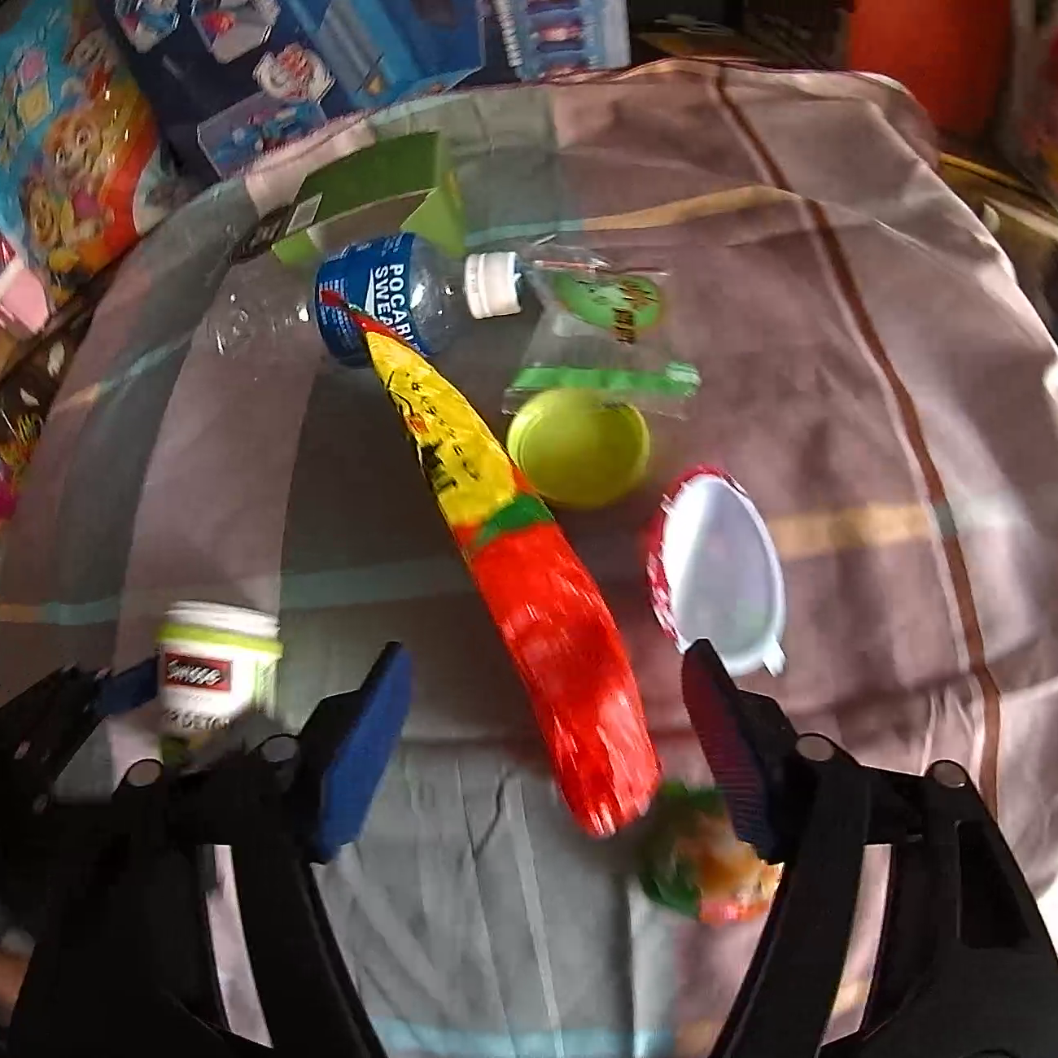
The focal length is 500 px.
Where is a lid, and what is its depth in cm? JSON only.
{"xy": [583, 449], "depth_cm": 20.4}
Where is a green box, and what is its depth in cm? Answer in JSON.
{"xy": [398, 185], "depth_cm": 20.8}
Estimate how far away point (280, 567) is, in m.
0.206
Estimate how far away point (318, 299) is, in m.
0.188
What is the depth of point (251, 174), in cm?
31.1
